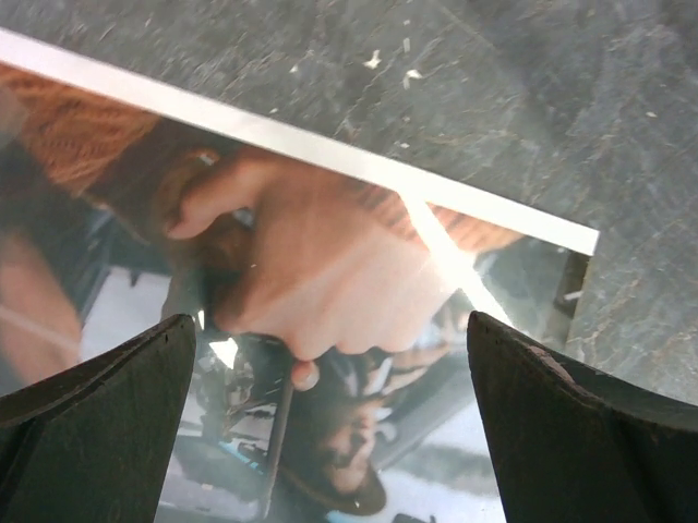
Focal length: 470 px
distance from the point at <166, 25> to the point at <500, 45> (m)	0.19
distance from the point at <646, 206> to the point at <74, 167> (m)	0.34
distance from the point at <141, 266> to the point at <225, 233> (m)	0.05
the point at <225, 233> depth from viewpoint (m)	0.26
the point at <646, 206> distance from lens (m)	0.31
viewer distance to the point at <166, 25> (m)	0.25
